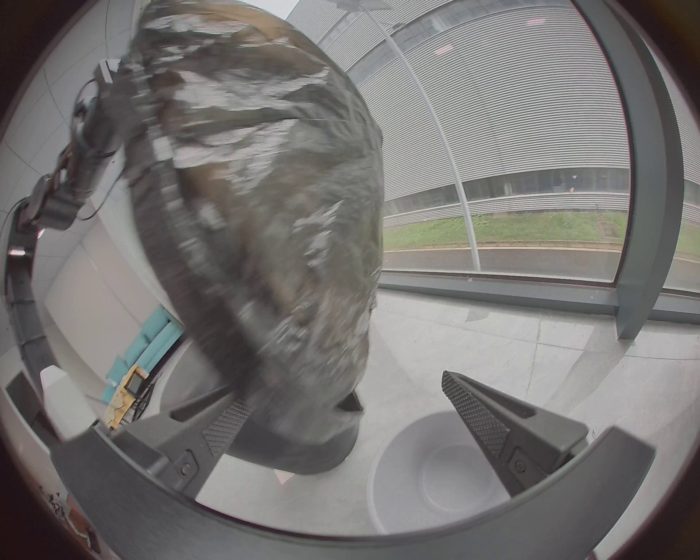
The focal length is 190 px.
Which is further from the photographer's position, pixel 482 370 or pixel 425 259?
pixel 425 259

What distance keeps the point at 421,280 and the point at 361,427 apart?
59.6cm

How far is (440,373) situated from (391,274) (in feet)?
1.79

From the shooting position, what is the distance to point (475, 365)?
43.4 cm

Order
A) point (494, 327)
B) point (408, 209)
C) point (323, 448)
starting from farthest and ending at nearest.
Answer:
point (408, 209) → point (494, 327) → point (323, 448)

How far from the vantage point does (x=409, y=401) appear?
46.0cm

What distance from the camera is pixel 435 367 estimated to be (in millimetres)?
503

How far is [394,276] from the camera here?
0.91 metres

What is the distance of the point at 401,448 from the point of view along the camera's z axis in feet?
0.78

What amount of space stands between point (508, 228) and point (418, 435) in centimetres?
57.3

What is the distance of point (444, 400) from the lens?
0.41 metres

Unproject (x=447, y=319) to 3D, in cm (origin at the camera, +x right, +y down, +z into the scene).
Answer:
(34.5, 13.9, 60.8)

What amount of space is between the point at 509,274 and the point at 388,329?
48.8 cm

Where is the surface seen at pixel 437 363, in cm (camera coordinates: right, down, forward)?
(26.7, 25.2, 50.8)

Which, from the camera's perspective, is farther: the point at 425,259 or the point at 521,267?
the point at 425,259

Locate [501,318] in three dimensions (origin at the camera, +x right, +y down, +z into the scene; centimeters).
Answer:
(47.6, 12.0, 48.2)

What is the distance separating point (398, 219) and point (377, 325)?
0.44m

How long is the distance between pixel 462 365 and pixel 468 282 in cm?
29.9

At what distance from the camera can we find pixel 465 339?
1.679 ft

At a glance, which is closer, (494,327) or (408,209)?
(494,327)

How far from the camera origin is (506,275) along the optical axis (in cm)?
52.1

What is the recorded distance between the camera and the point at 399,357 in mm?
599

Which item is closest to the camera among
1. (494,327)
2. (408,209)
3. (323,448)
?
(323,448)
